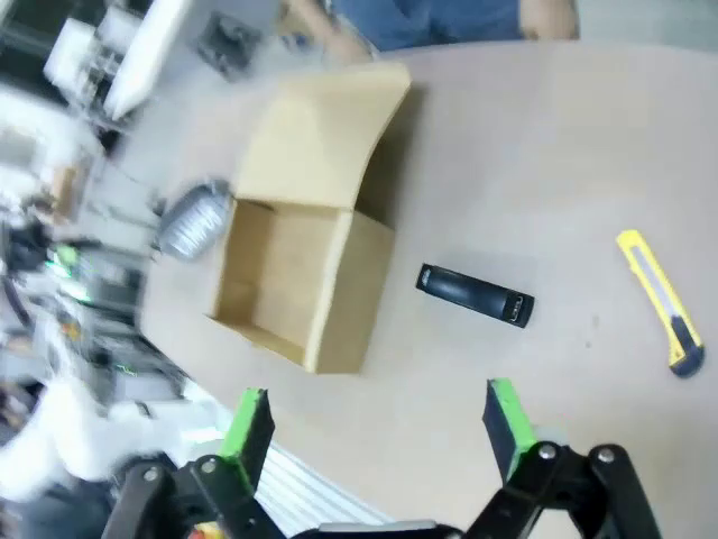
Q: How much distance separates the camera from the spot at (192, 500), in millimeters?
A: 87 millimeters.
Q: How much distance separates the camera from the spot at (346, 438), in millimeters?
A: 486 millimeters.
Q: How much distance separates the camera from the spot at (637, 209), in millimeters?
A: 314 millimeters.
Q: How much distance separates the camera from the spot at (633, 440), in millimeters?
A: 284 millimeters.
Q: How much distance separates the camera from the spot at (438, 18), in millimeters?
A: 501 millimeters.
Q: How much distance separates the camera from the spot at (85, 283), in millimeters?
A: 1864 millimeters.
